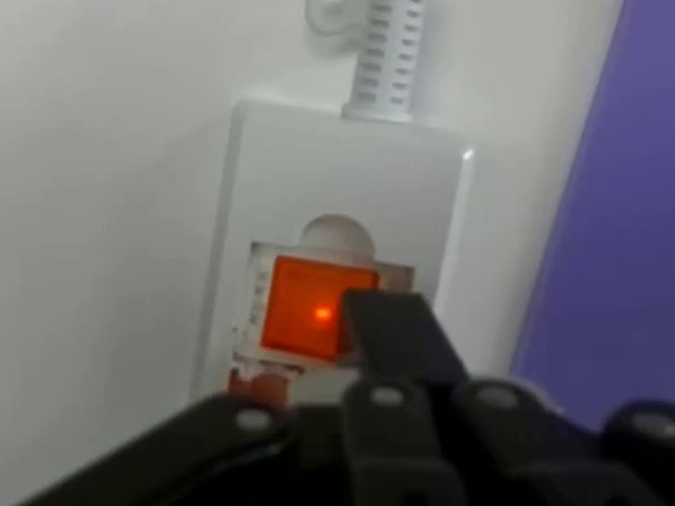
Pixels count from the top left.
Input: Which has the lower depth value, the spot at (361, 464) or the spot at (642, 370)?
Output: spot at (361, 464)
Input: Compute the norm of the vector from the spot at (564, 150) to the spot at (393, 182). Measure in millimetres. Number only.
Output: 59
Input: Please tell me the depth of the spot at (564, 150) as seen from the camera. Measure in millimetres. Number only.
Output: 230
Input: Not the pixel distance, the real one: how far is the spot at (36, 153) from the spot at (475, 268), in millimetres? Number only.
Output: 107
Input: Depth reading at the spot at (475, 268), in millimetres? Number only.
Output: 235
